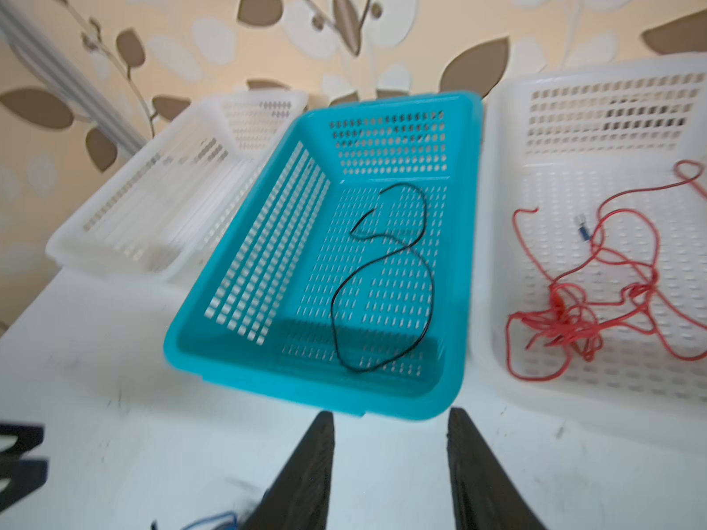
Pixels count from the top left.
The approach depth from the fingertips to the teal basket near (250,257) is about 24.4 cm.
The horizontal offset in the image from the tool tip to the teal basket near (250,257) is 16.0 cm to the left.
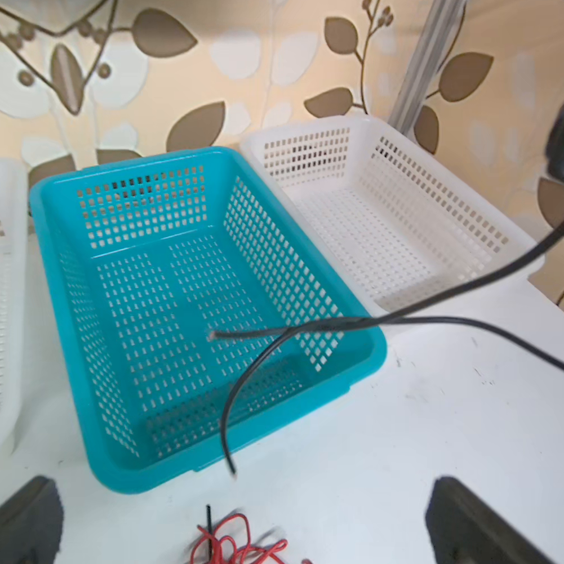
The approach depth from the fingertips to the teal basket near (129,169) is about 41.4 cm.
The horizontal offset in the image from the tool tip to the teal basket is 14.3 cm to the left.
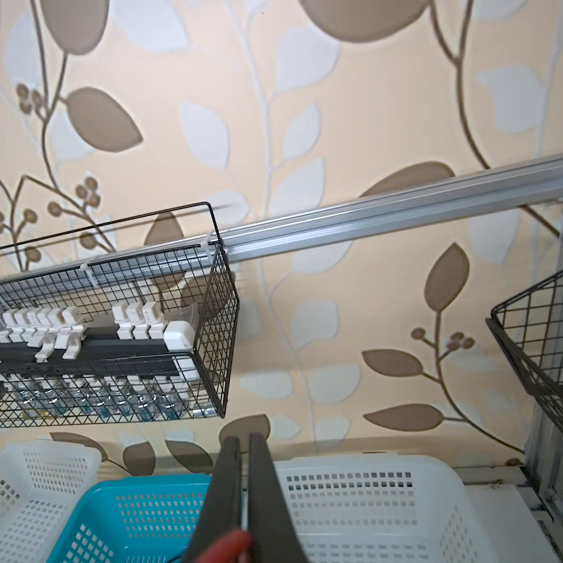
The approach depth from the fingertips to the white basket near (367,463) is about 20.9 cm.
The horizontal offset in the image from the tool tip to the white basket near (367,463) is 16.7 cm to the right.
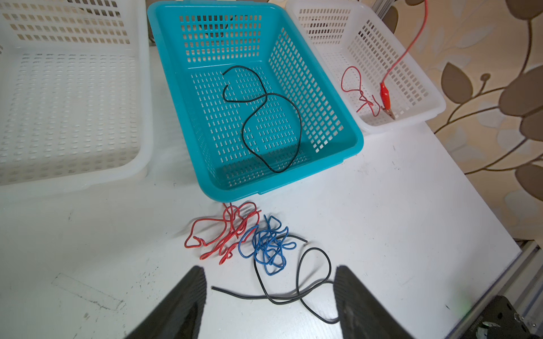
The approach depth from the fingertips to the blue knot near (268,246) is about 15.7 cm.
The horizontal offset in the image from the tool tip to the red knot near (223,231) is 6.9 cm to the left.
